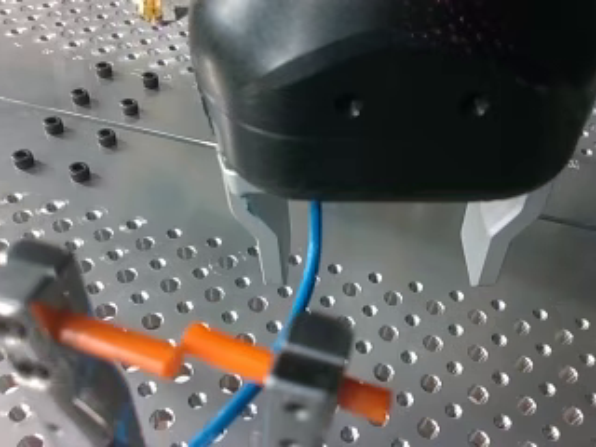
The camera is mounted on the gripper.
Between the spot at pixel <310, 308> and the spot at pixel <2, 116>, which is further from where the shot was taken?
A: the spot at pixel <310, 308>
B: the spot at pixel <2, 116>
Answer: B
6.1 in: is the spot at pixel <211, 241> farther than that from the camera?
A: No
B: Yes
Answer: B
Is the spot at pixel <185, 19> or is the spot at pixel <485, 323> the farther one from the camera?
A: the spot at pixel <185, 19>
B: the spot at pixel <485, 323>
Answer: A
i need the depth for the spot at pixel <121, 235>
A: 11 in
B: 22 in
C: 5 in
Answer: A
Tell me how far into the scene the spot at pixel <369, 254> sits, measured from the camera.
A: 17 in
B: 7 in
C: 11 in
Answer: C
Please estimate how far the spot at pixel <485, 323> lies from the spot at pixel <185, 19>.
A: 12 in
B: 8 in
C: 4 in
D: 6 in
Answer: A
Now find how far the spot at pixel <121, 235> is from the spot at pixel <310, 308>.
A: 4 in
B: 8 in
C: 15 in
D: 2 in
Answer: A
